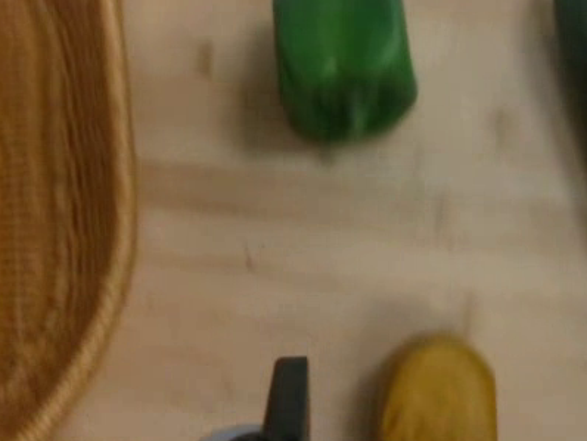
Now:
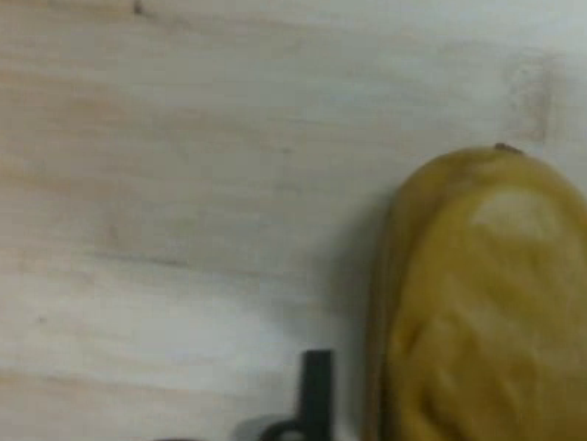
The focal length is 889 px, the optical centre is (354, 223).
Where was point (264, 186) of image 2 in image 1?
[313, 359]
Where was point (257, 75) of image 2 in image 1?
[310, 298]
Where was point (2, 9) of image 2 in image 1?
[176, 264]
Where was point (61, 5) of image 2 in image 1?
[207, 262]
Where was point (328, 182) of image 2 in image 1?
[348, 357]
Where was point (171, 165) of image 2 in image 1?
[261, 347]
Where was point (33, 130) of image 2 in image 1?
[187, 328]
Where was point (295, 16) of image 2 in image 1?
[332, 268]
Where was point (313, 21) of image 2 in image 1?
[341, 270]
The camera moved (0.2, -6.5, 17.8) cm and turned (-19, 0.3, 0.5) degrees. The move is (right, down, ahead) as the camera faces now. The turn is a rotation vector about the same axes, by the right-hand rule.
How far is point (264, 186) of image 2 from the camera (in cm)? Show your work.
In image 1: (313, 359)
Lens distortion: small
With the camera's turn undone = (313, 359) rotated by (19, -0.3, -0.5) degrees = (308, 62)
Disparity in y = 62 - 186 = -124 px
Pixels from centre = 62 - 223 = -161 px
Depth = (focal length * move down - pixels from centre * move ahead) / disparity = (889 * (-6.5) - (-161) * 17.8) / (-124) = (-5778.5 - (-2865.8)) / (-124) = -2912.7 / (-124) = 23.5 cm
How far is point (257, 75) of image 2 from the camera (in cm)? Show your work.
In image 1: (310, 298)
Lens distortion: small
With the camera's turn undone = (310, 298) rotated by (19, -0.3, -0.5) degrees = (303, -1)
Disparity in y = -1 - 75 = -76 px
Pixels from centre = -1 - 223 = -224 px
Depth = (focal length * move down - pixels from centre * move ahead) / disparity = (889 * (-6.5) - (-224) * 17.8) / (-76) = (-5778.5 - (-3987.2)) / (-76) = -1791.3 / (-76) = 23.6 cm
